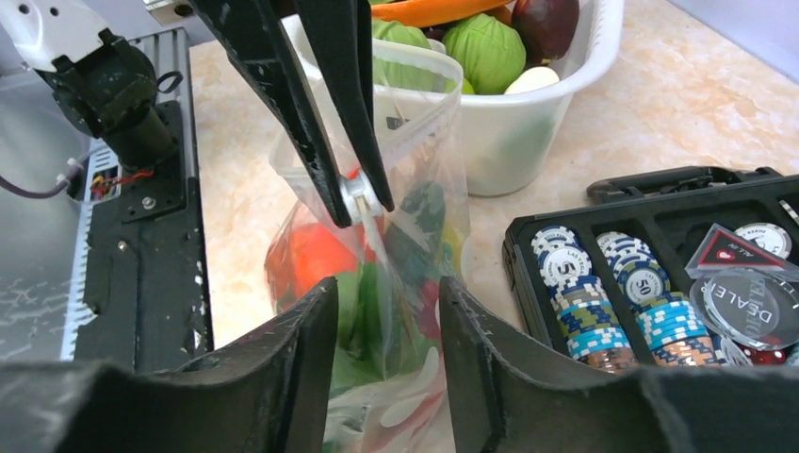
Out of the pale vegetable seen at [536, 77] and the white basket seen at [509, 123], which is closer to the end effector?
[1] the white basket
[2] the pale vegetable

1

